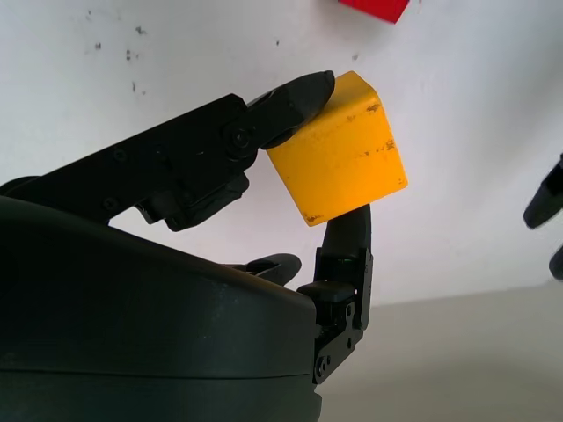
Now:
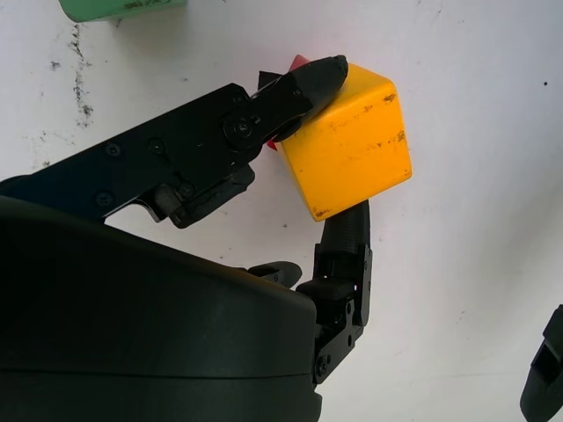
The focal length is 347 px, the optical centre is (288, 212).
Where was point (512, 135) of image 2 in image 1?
out of view
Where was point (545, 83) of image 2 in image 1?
out of view
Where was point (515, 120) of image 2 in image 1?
out of view
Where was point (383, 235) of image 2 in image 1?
[424, 82]
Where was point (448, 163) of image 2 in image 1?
out of view
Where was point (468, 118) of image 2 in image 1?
out of view
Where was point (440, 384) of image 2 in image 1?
[461, 215]
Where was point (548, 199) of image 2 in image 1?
out of view
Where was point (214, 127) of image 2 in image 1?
on the gripper
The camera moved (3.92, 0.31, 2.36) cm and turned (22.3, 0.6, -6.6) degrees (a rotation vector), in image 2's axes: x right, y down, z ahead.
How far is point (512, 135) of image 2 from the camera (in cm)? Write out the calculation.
Match in image 1: out of view, so can't triangulate
Depth by eye: about 26.3 cm
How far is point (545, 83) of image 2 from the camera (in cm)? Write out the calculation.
Match in image 1: out of view, so can't triangulate
Depth by eye: about 24.7 cm
